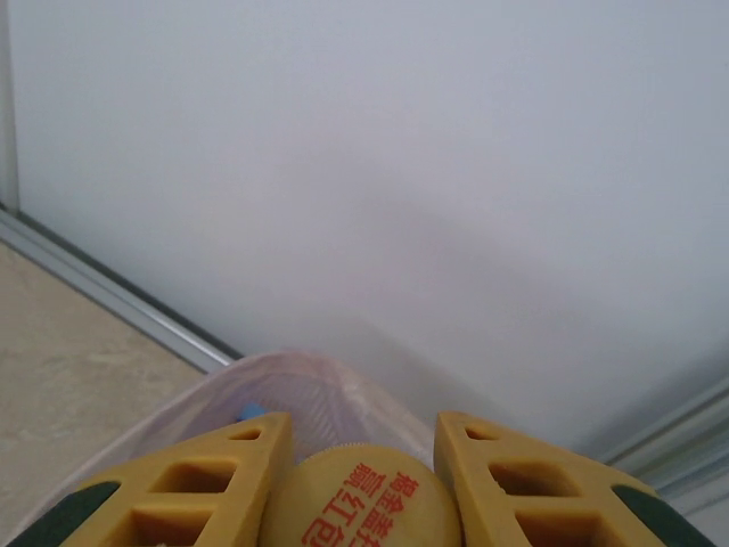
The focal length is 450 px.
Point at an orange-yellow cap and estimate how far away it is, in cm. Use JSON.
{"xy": [362, 506], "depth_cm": 6.4}
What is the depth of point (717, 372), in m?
0.455
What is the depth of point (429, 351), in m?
0.584
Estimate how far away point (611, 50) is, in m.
0.361
